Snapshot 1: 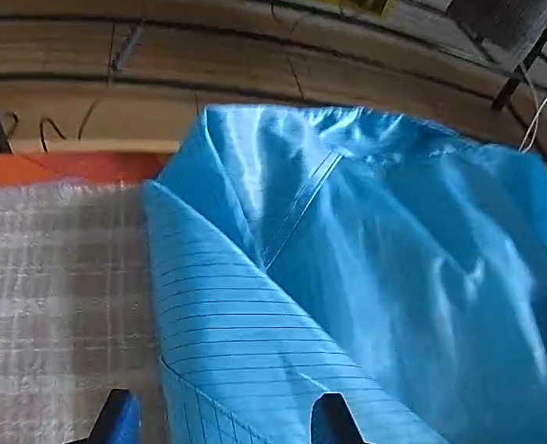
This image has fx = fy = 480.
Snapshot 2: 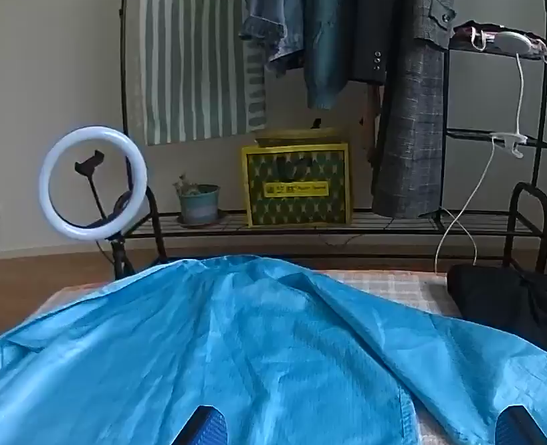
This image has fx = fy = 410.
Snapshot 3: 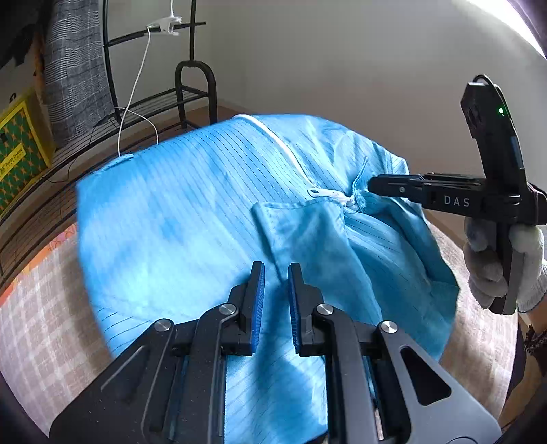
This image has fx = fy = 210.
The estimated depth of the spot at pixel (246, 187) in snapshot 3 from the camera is 6 inches.
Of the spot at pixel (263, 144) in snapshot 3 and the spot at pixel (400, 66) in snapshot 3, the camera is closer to the spot at pixel (263, 144) in snapshot 3.
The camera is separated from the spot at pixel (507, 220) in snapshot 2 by 54 inches.
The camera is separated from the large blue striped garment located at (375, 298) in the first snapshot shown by 9 inches.
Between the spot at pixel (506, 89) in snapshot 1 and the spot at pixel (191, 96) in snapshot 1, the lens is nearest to the spot at pixel (191, 96) in snapshot 1.
